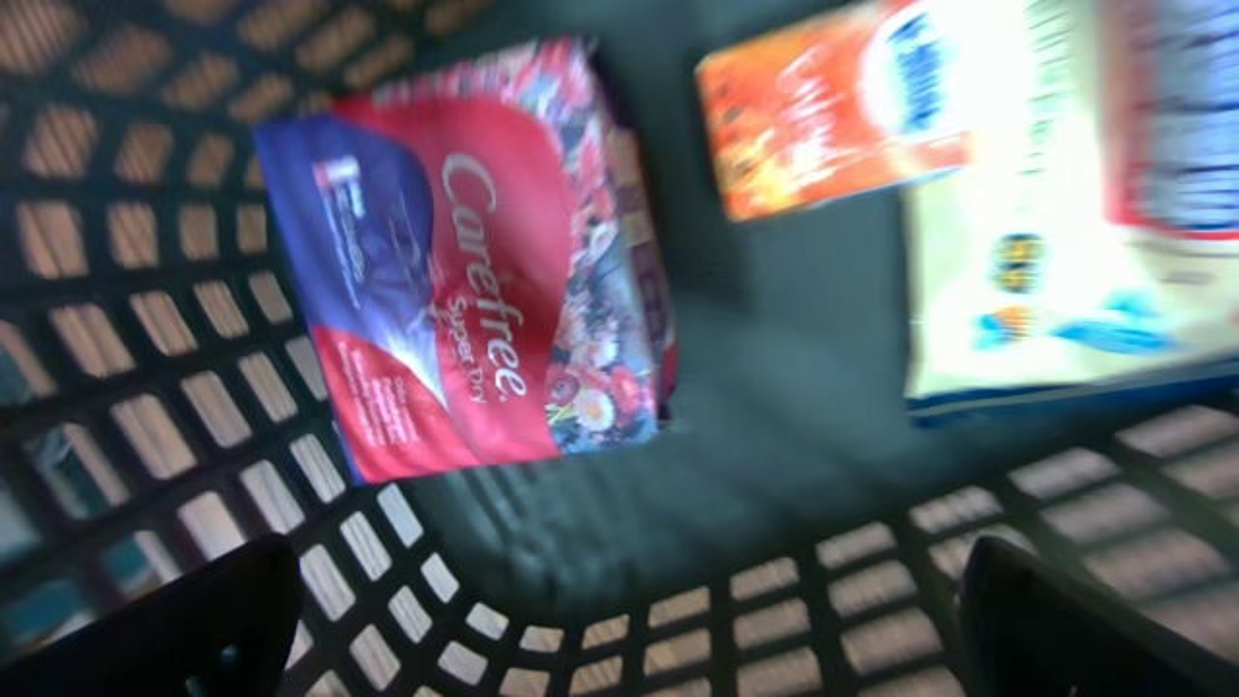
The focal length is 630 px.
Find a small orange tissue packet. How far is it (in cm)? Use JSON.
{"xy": [833, 99], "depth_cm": 19.8}
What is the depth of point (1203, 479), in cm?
18.4
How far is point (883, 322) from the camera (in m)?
0.23
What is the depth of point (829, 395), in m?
0.24
